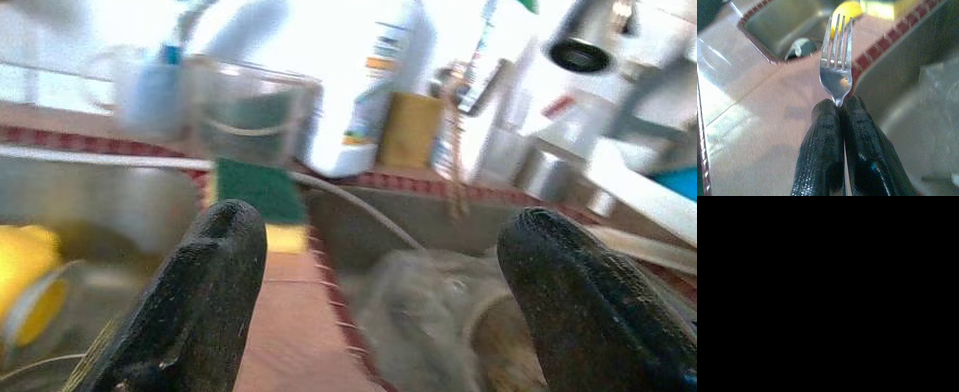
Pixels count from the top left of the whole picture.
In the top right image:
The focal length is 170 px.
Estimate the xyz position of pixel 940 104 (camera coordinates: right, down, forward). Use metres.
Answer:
(0.167, 0.012, 0.242)

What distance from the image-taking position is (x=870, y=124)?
0.221 ft

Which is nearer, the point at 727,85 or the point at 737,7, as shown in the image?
the point at 727,85

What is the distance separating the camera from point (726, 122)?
231mm

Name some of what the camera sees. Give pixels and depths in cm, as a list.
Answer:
- metal fork (836, 76): 11.8 cm

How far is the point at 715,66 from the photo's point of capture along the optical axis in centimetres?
35.5

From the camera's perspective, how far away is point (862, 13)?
260 mm

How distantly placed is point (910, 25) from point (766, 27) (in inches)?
18.47

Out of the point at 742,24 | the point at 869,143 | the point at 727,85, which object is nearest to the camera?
the point at 869,143

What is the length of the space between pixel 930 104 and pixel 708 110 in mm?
349

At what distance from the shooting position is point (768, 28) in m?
0.545

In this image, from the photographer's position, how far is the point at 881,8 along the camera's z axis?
9.03 inches

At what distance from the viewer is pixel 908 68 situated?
0.261 metres

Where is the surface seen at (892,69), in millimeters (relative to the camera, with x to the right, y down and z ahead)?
(92, -38, 236)

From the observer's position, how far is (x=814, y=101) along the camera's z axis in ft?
0.634

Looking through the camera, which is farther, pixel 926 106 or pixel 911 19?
pixel 926 106

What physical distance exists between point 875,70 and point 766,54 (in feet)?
0.659

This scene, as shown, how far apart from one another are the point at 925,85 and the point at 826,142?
0.241 m
